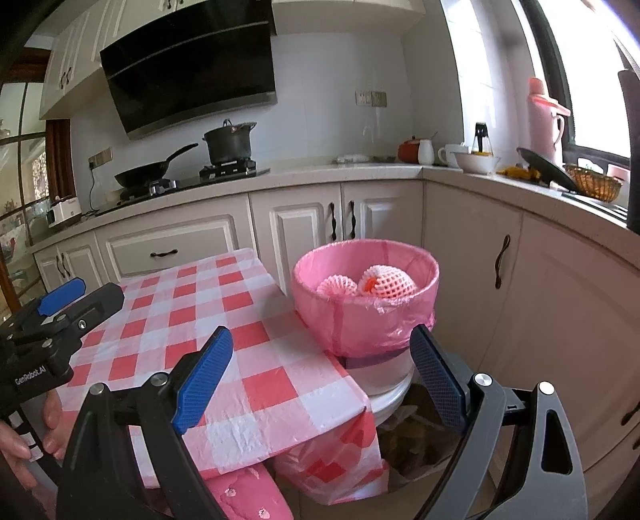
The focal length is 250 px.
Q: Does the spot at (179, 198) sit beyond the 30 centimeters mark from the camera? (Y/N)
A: Y
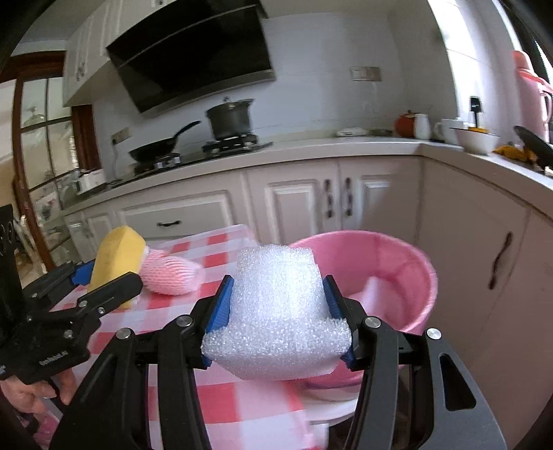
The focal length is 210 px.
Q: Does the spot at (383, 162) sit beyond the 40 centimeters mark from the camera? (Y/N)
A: Y
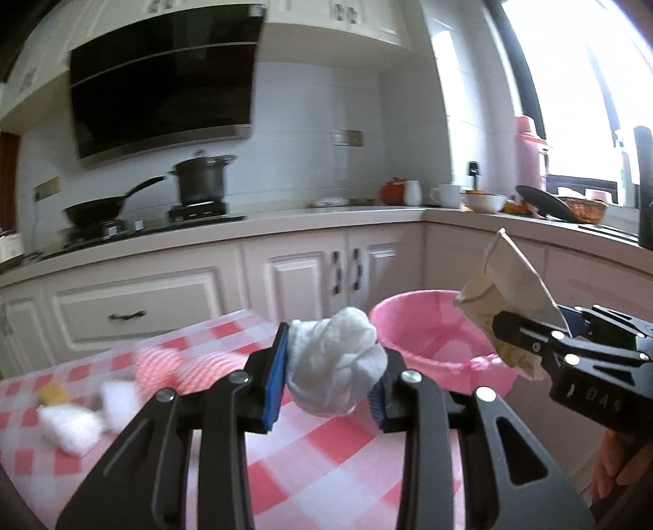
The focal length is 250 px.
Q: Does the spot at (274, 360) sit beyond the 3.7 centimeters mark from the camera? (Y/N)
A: Y
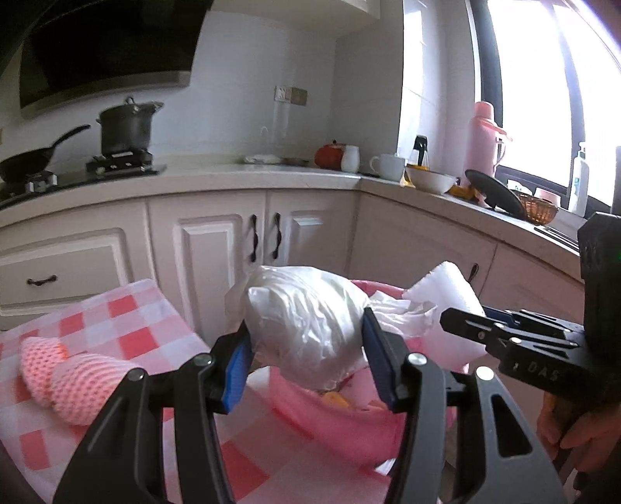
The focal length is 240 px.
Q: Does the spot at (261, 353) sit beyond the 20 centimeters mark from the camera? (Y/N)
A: N
